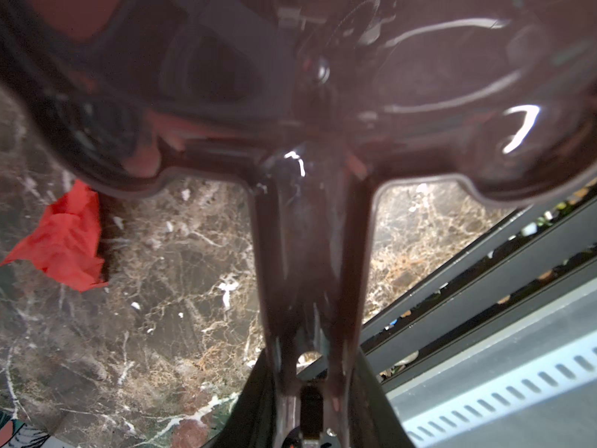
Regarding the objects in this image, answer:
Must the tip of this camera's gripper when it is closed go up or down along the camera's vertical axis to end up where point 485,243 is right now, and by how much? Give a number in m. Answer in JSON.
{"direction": "up", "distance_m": 0.039}

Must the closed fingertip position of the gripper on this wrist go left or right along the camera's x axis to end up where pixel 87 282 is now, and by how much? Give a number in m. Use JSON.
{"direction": "left", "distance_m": 0.147}

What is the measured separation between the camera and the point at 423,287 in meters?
0.148

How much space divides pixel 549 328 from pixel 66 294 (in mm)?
339

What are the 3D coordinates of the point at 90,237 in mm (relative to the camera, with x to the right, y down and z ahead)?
(-123, 7, 156)

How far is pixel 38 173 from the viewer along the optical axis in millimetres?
161

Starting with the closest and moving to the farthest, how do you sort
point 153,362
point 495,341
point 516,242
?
point 516,242 < point 495,341 < point 153,362

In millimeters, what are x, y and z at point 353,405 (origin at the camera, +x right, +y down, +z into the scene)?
(14, 41, 62)

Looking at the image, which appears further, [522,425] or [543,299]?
[522,425]

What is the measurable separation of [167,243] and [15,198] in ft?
0.345

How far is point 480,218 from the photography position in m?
0.123

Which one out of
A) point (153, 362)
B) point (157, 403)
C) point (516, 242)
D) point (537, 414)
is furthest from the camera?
point (157, 403)

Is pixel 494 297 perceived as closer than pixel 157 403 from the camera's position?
Yes

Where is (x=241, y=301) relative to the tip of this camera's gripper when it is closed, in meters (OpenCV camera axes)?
(-0.044, 0.003, 0.085)

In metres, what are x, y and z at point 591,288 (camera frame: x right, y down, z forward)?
(0.157, 0.032, 0.127)

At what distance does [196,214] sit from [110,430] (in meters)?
0.329

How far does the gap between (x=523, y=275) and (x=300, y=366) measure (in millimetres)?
134

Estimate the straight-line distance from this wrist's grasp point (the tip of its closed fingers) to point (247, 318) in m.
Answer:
0.102

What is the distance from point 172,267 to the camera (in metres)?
0.177

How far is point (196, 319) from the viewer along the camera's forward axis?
19.7 centimetres

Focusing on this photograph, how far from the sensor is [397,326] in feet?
0.545

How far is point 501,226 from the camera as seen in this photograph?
123 mm

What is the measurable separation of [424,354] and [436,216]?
0.104m

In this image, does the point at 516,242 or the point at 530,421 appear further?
the point at 530,421

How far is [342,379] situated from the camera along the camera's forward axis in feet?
0.232

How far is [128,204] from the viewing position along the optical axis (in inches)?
6.30

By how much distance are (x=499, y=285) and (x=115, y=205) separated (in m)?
0.233
